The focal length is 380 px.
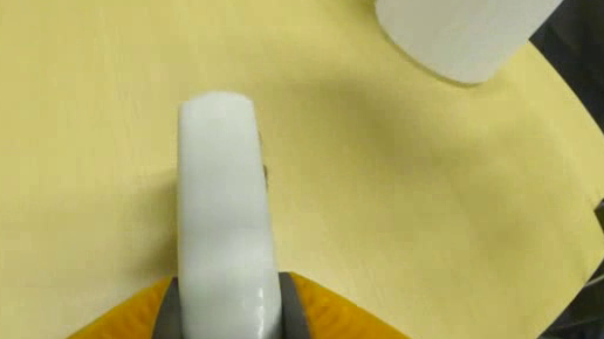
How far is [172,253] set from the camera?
24.8cm

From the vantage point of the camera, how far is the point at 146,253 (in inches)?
9.47

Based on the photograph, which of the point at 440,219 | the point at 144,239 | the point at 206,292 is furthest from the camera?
the point at 440,219

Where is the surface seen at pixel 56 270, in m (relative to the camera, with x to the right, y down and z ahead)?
(-0.161, 0.087, 0.209)

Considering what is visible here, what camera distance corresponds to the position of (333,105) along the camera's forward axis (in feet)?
1.217

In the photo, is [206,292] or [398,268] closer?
[206,292]

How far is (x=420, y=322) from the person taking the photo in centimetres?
28.6

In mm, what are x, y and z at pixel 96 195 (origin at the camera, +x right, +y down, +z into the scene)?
(-149, 27, 246)

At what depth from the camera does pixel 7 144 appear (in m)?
0.232

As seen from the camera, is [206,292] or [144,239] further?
[144,239]

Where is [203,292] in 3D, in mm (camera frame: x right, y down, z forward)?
(-34, 53, 128)

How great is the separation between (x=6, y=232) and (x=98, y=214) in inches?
2.93

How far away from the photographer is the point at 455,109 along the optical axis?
441mm

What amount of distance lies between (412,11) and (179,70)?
305 mm

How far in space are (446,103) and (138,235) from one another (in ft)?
1.254

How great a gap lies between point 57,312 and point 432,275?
29.6 cm

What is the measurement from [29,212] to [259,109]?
0.727 feet

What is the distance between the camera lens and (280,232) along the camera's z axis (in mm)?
287

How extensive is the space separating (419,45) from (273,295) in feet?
1.383

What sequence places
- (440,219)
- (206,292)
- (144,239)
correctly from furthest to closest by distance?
(440,219) → (144,239) → (206,292)

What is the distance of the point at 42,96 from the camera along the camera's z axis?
262mm

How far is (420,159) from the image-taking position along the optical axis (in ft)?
1.233
